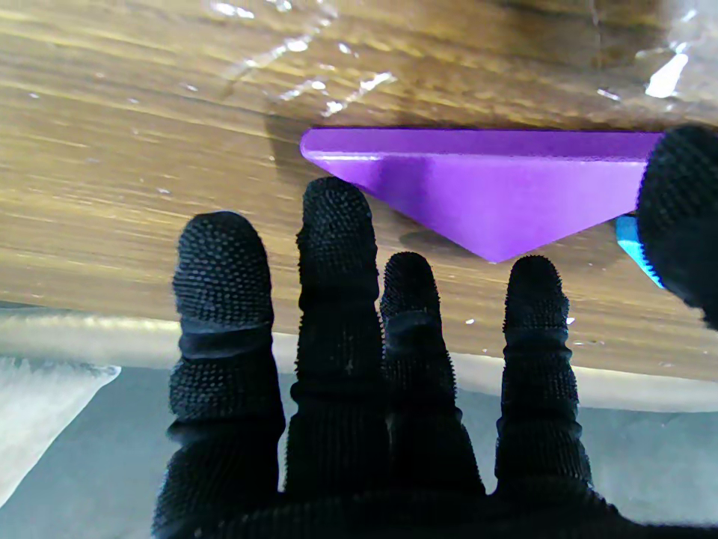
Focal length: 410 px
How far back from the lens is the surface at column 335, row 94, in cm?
8.5 centimetres
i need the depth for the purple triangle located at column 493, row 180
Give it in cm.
10.0 centimetres
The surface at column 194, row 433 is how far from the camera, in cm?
10.1 centimetres
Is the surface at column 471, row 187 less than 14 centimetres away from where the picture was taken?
Yes
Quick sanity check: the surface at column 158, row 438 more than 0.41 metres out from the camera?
No
